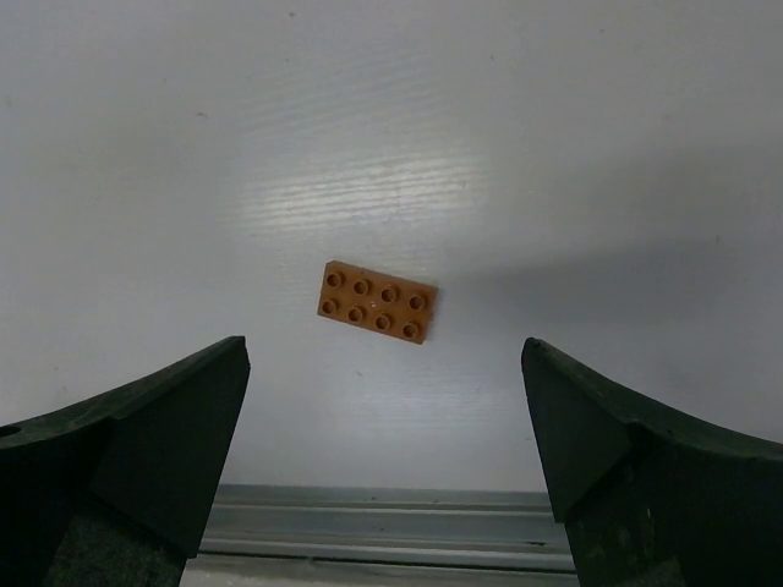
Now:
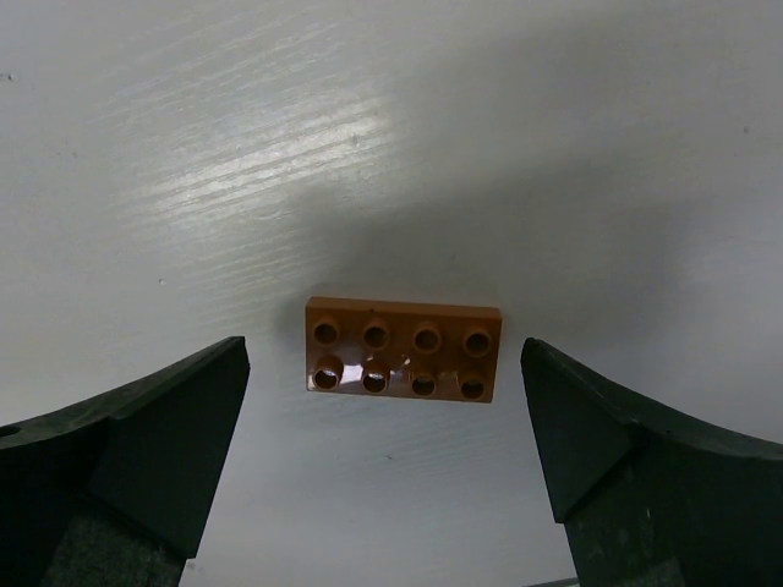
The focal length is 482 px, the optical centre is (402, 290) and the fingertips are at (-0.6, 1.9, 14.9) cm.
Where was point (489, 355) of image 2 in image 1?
[422, 311]
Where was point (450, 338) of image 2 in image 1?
[403, 297]
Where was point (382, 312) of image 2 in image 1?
[369, 274]
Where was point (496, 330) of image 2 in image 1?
[428, 296]
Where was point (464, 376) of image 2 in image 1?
[405, 322]
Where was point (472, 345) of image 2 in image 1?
[412, 303]
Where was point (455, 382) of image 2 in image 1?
[401, 325]
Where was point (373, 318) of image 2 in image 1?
[361, 276]
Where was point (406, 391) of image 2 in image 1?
[372, 325]
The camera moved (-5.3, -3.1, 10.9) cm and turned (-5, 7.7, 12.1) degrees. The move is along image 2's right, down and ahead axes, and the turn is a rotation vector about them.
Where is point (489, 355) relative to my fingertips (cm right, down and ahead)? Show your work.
Same point in image 1: (422, 311)
Lens distortion: small
Corrected for the turn = (422, 311) rotated by (5, -7.7, -12.1) degrees = (357, 271)
Disparity in x = 357 - 489 = -132 px
Pixels from centre = 357 - 402 = -45 px
Depth = (focal length * move right - pixels from centre * move ahead) / disparity = (482 * (-5.3) - (-45) * 10.9) / (-132) = (-2554.6 - (-490.5)) / (-132) = -2064.1 / (-132) = 15.6 cm
Right of the camera = (x - centre x) * depth / focal length = (489 - 402) * 15.6 / 482 = 2.8 cm
Down from the camera = (y - centre y) * depth / focal length = (355 - 290) * 15.6 / 482 = 2.1 cm
From the fingertips = (right, down, depth) - fingertips = (2.8, 2.1, 15.6) - (-0.6, 1.9, 14.9) = (3.4, 0.2, 0.7) cm
Between the fingers? maybe
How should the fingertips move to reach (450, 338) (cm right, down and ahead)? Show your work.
Same point in image 1: (403, 297)
Lens distortion: small
Corrected for the turn = (403, 297) rotated by (5, -7.7, -12.1) degrees = (335, 262)
Disparity in x = 335 - 450 = -115 px
Pixels from centre = 335 - 402 = -67 px
Depth = (focal length * move right - pixels from centre * move ahead) / disparity = (482 * (-5.3) - (-67) * 10.9) / (-115) = (-2554.6 - (-730.3)) / (-115) = -1824.3 / (-115) = 15.9 cm
Right of the camera = (x - centre x) * depth / focal length = (450 - 402) * 15.9 / 482 = 1.6 cm
Down from the camera = (y - centre y) * depth / focal length = (338 - 290) * 15.9 / 482 = 1.6 cm
From the fingertips = (right, down, depth) - fingertips = (1.6, 1.6, 15.9) - (-0.6, 1.9, 14.9) = (2.2, -0.3, 1.0) cm
Between the fingers? maybe
